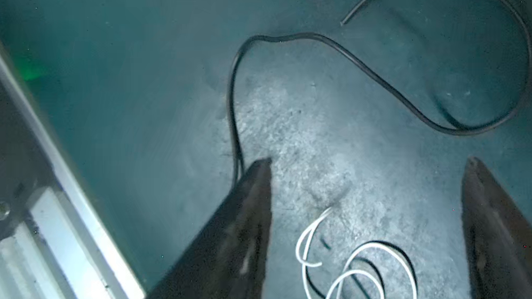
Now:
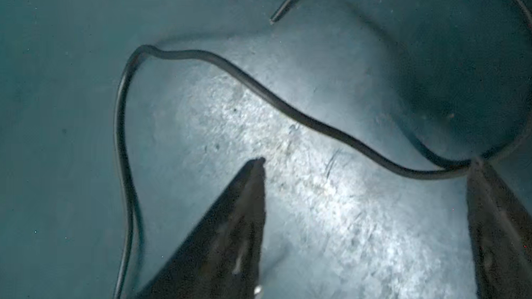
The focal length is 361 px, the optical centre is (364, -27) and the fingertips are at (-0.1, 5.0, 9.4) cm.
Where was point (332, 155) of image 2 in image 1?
[385, 115]
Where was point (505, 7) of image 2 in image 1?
[507, 19]
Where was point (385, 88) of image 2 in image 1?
[421, 72]
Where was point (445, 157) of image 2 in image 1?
[462, 122]
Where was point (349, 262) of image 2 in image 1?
[393, 196]
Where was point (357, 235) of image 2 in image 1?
[400, 176]
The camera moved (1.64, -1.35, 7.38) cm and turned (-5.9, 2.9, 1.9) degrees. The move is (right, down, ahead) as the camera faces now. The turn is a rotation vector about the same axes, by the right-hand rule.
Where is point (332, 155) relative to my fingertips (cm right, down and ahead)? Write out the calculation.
In image 1: (385, 115)
Lens distortion: small
Corrected for the turn = (385, 115) rotated by (5.9, -2.9, -1.9) degrees = (370, 73)
Shift in y = 73 - 155 = -82 px
Pixels from centre = 73 - (-27) = 100 px
Depth = (focal length × move down - pixels from centre × move ahead) / shift = (361 × (-1.35) - 100 × 7.38) / (-82) = (-487.35 - 738) / (-82) = -1225.35 / (-82) = 14.9 cm
Right of the camera ≈ -1.3 cm
Down from the camera ≈ 7.1 cm
From the fingertips = (right, down, depth) - fingertips = (-1.3, 7.1, 14.9) - (-0.1, 5.0, 9.4) = (-1.2, 2.1, 5.5) cm
Between the fingers? no
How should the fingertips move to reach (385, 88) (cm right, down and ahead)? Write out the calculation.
In image 1: (421, 72)
Lens distortion: small
Corrected for the turn = (421, 72) rotated by (5.9, -2.9, -1.9) degrees = (404, 31)
Shift in y = 31 - 88 = -57 px
Pixels from centre = 31 - (-27) = 58 px
Depth = (focal length × move down - pixels from centre × move ahead) / shift = (361 × (-1.35) - 58 × 7.38) / (-57) = (-487.35 - 428.04) / (-57) = -915.39 / (-57) = 16.1 cm
Right of the camera ≈ 0.9 cm
Down from the camera ≈ 4.8 cm
From the fingertips = (right, down, depth) - fingertips = (0.9, 4.8, 16.1) - (-0.1, 5.0, 9.4) = (1.0, -0.2, 6.7) cm
Between the fingers? no
